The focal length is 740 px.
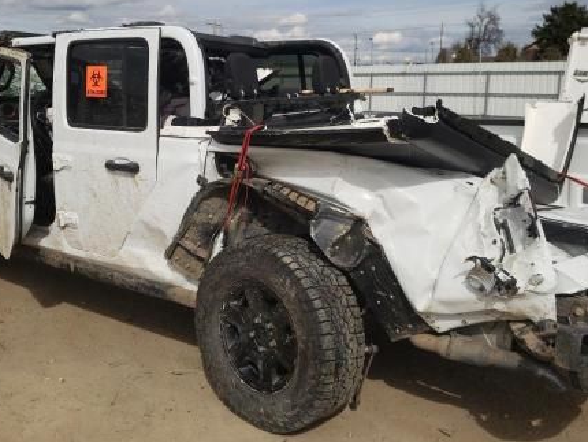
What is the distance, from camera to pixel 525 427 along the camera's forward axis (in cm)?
379

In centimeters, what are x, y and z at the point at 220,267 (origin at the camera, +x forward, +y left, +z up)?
(367, 36, -23)

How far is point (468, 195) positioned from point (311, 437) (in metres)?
1.42

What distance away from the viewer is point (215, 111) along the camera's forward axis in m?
4.16

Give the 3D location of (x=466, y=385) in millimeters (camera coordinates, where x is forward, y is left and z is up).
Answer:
(4275, -985, -933)

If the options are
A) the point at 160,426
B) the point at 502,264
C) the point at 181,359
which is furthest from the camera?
the point at 181,359

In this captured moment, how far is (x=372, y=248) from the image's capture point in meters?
3.26

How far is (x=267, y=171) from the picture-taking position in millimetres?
3701

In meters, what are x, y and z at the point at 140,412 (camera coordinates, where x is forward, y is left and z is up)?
(3.87, 0.80, -0.99)

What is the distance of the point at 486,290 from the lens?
300 centimetres

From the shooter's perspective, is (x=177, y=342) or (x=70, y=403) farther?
(x=177, y=342)

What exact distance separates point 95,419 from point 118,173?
1379 mm

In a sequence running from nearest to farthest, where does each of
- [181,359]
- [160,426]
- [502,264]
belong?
[502,264], [160,426], [181,359]

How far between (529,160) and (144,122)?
2091 millimetres

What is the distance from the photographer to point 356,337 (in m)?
3.34

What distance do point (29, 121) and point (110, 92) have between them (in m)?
0.75

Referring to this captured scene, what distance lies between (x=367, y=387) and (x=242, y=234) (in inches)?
44.9

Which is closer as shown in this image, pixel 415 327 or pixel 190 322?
pixel 415 327

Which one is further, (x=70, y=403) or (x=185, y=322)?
(x=185, y=322)

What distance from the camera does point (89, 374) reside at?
4.33 metres

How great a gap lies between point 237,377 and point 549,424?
160 centimetres

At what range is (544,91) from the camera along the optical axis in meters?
19.4

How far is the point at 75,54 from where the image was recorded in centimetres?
452
